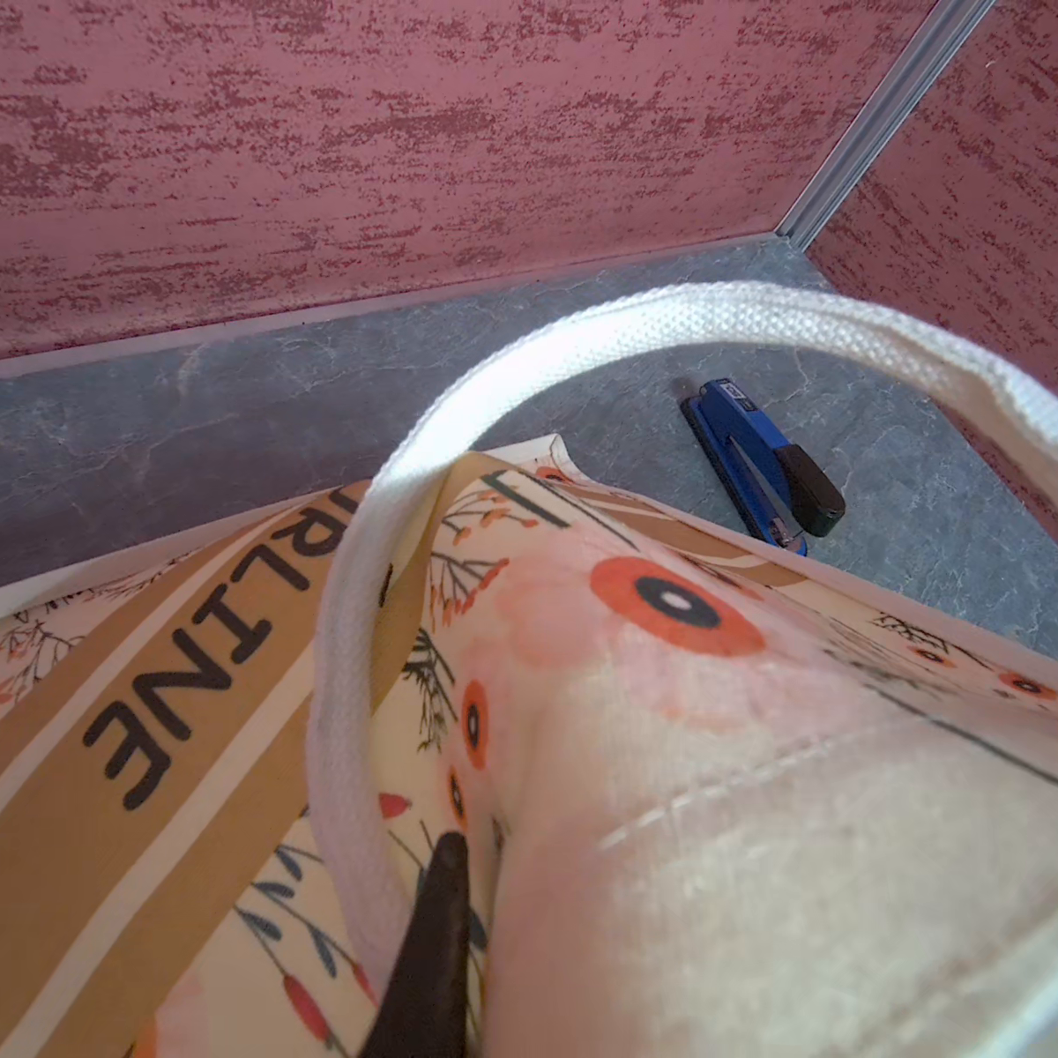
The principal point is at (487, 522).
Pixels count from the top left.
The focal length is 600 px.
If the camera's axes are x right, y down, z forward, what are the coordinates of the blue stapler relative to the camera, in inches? (9.0, -0.7, 17.6)
